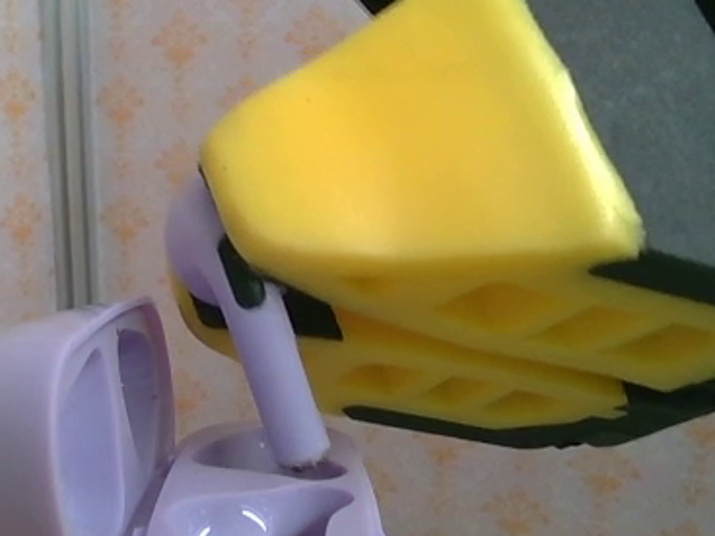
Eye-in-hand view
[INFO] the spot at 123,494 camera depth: 0.065 m
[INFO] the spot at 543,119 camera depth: 0.072 m
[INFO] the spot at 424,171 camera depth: 0.072 m
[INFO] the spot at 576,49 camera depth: 0.077 m
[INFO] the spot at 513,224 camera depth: 0.070 m
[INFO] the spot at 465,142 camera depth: 0.072 m
